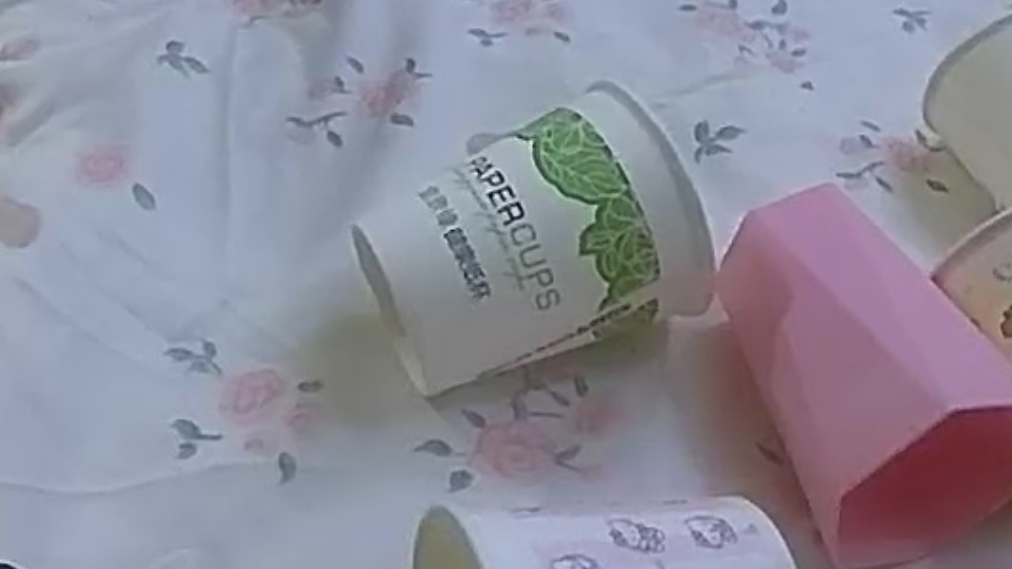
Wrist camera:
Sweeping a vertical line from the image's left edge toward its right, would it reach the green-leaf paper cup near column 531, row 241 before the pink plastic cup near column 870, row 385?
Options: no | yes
yes
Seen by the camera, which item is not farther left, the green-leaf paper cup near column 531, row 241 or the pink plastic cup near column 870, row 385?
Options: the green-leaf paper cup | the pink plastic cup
the pink plastic cup
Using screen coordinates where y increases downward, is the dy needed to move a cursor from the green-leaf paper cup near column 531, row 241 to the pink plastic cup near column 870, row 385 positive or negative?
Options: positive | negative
positive
